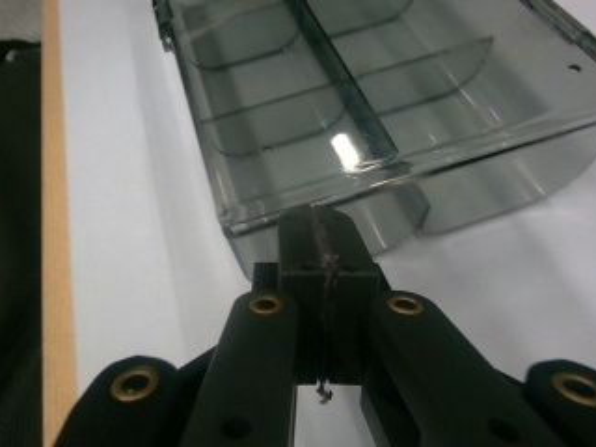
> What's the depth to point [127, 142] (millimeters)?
180 mm
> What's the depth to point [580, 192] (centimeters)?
15.7 cm
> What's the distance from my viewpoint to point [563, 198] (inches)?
6.2 in
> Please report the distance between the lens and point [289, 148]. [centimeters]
17.2 cm
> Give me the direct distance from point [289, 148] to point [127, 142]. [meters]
0.075 m
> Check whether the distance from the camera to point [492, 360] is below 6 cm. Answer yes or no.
no
